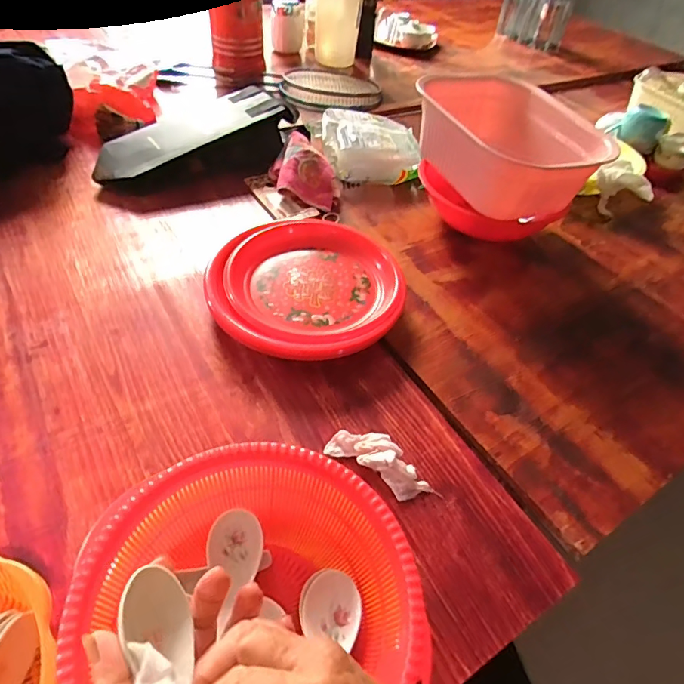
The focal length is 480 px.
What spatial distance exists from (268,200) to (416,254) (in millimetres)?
268

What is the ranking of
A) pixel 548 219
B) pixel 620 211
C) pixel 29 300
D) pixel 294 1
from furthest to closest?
1. pixel 294 1
2. pixel 620 211
3. pixel 548 219
4. pixel 29 300

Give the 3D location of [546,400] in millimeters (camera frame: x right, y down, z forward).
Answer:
(249, 71, 587)

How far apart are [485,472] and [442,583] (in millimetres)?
130

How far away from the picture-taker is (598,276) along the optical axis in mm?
803

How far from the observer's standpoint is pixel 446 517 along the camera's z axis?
1.582 feet

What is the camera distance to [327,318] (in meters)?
0.613

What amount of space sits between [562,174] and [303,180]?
15.75 inches

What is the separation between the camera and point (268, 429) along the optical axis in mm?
526

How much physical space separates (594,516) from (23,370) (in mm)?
643

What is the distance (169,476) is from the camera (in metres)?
0.384

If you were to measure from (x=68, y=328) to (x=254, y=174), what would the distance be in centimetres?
43.7

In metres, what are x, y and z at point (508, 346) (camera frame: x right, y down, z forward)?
(0.220, 0.006, 0.636)

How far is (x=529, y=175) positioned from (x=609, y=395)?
0.307 metres

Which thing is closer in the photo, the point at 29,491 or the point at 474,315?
the point at 29,491

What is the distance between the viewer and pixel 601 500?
0.505m

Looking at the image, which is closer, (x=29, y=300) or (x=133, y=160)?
(x=29, y=300)

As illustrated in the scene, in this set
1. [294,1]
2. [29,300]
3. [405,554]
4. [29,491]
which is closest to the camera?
[405,554]

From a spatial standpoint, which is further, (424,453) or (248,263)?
(248,263)

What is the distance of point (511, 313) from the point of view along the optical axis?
27.27 inches

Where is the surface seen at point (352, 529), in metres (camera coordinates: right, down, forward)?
(0.009, 0.161, 0.414)

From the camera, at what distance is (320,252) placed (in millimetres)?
699

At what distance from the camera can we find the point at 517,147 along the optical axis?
2.854ft
